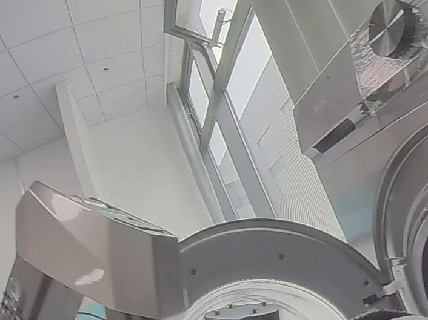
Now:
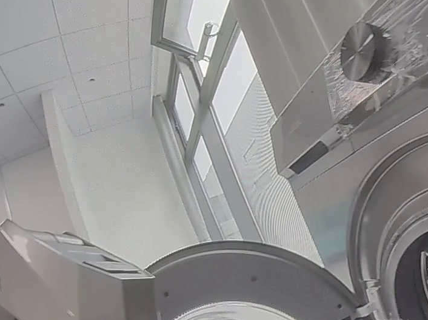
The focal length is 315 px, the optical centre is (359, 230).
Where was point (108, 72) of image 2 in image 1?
[122, 61]
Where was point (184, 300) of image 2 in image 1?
[211, 279]
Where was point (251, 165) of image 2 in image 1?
[268, 150]
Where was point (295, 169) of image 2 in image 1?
[320, 148]
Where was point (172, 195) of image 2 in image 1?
[188, 182]
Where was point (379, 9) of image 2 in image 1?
out of view
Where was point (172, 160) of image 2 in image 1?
[187, 147]
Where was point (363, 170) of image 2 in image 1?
[391, 146]
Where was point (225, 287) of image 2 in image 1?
[251, 265]
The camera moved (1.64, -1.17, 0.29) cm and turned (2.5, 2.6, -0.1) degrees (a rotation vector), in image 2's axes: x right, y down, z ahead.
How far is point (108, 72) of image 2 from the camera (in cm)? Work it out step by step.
Same point in image 1: (122, 61)
Lens distortion: too large to triangulate
Depth by eye: about 246.0 cm
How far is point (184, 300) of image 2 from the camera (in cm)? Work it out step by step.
Same point in image 1: (211, 279)
Lens distortion: too large to triangulate
Depth by eye: about 40.3 cm
